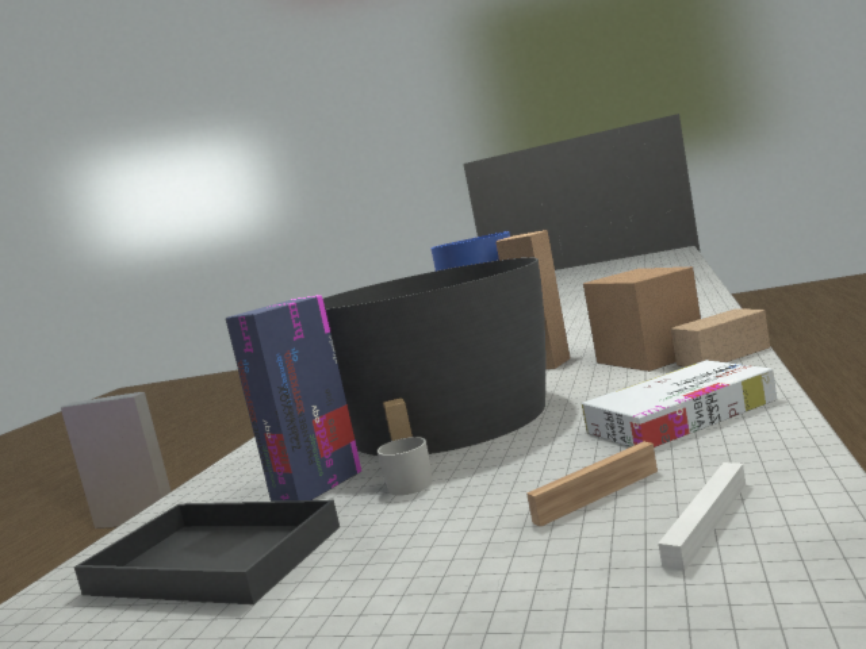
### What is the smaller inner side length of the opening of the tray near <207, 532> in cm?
8.8

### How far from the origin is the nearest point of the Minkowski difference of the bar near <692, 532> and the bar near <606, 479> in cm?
4.7

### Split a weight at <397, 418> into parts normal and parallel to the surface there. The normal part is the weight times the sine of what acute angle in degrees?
1

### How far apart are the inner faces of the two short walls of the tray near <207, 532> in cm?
13.5

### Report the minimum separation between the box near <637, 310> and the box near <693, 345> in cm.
1.0

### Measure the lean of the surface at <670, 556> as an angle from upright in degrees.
0

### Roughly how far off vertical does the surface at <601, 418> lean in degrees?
0

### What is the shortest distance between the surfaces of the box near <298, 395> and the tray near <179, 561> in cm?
3.2

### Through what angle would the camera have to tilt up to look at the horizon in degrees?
8

